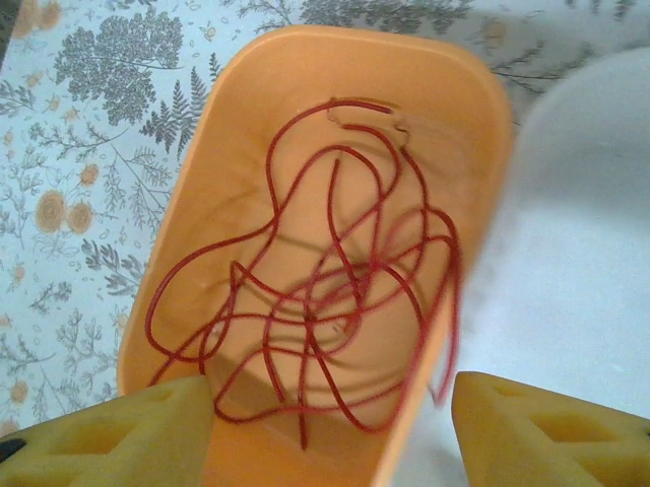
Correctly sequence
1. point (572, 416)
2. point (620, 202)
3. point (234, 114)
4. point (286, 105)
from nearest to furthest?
1. point (572, 416)
2. point (620, 202)
3. point (234, 114)
4. point (286, 105)

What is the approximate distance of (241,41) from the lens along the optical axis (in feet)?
0.988

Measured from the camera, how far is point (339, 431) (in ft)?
0.767

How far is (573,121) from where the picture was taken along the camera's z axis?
0.178 meters

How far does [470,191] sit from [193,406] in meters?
0.185

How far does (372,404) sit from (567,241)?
139 mm

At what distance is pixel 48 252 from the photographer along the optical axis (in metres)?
0.353

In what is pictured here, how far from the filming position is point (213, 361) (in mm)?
271

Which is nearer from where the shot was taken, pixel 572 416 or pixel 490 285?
pixel 572 416

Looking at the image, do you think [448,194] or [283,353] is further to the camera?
[283,353]

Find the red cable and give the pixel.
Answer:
(335,294)

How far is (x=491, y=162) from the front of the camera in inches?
6.52

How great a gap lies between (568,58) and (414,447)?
0.233 metres

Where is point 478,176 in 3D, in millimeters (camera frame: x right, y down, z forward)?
(83, -37, 217)

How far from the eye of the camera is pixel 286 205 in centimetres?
26.5

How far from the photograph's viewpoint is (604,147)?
0.200 m

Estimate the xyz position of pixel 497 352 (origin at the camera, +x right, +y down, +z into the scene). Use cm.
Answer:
(9.1, 5.9, 21.2)

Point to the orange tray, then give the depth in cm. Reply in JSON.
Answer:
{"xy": [244, 61], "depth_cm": 21.8}

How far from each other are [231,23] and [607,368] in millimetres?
336
